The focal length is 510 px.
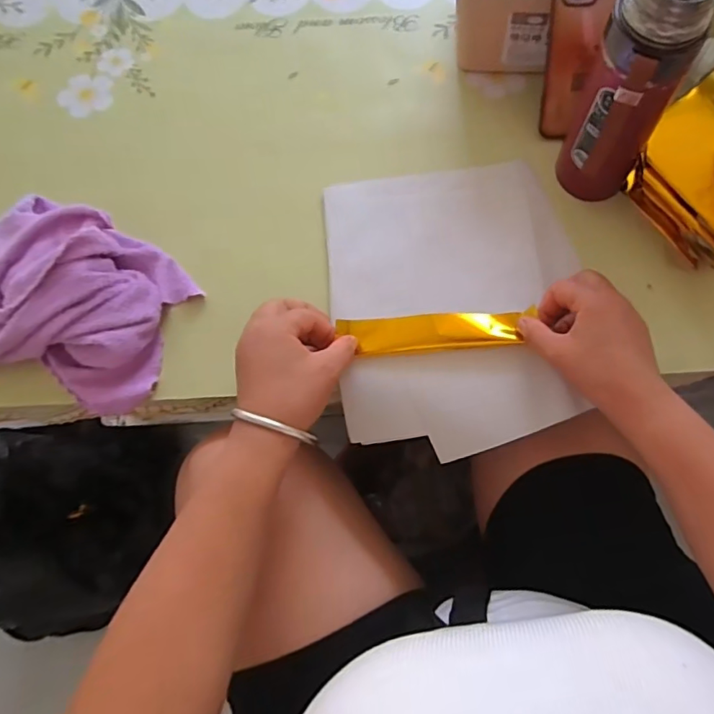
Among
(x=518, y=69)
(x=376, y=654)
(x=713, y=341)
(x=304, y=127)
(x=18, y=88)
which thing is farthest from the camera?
(x=18, y=88)

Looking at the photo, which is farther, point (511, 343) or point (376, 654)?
point (511, 343)

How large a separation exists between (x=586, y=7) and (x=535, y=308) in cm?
26.0

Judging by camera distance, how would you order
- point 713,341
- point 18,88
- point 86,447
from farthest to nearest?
point 86,447
point 18,88
point 713,341

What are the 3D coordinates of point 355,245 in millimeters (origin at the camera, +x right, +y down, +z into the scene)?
(2, -106, 475)

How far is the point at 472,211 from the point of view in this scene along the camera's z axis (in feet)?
1.495

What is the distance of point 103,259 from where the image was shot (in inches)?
18.90

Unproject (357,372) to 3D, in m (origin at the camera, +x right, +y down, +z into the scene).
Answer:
(0.005, 0.010, 0.451)

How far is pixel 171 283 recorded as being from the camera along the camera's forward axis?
0.496 metres

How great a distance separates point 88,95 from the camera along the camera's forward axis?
0.569m

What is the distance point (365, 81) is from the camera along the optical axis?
1.717 ft

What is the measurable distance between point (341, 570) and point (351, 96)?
46.1cm

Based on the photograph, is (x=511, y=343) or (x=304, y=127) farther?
(x=304, y=127)

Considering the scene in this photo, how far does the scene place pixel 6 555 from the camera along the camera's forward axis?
0.817 metres

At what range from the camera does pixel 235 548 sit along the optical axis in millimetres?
372

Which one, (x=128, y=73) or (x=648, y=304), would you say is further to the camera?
(x=128, y=73)

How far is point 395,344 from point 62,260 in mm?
282

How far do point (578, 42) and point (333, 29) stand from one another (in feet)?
0.898

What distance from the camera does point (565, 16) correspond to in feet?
1.274

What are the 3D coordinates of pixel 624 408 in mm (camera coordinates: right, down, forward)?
(186, 35, 333)

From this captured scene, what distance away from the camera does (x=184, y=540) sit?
372 mm

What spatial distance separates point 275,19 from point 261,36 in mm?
27

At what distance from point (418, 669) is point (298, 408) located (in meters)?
0.175
